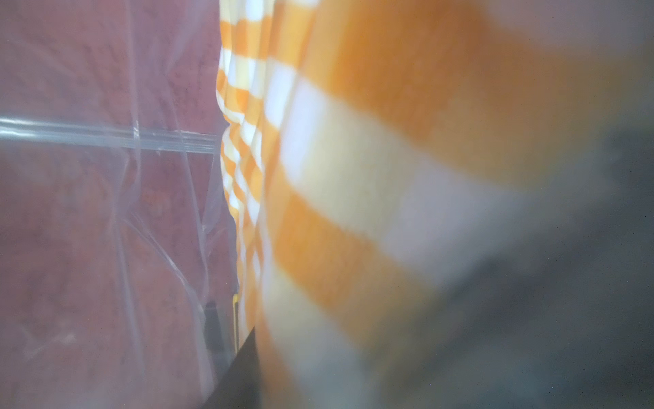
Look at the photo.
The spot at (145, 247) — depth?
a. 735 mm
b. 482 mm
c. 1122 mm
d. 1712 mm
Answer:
b
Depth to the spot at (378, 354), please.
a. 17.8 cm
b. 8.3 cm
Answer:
b
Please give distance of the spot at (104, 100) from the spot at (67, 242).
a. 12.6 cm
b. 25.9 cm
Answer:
b
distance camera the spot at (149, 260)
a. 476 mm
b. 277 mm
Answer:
a
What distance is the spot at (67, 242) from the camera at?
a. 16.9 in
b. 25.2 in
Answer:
a
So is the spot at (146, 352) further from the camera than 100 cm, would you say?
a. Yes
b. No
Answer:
b
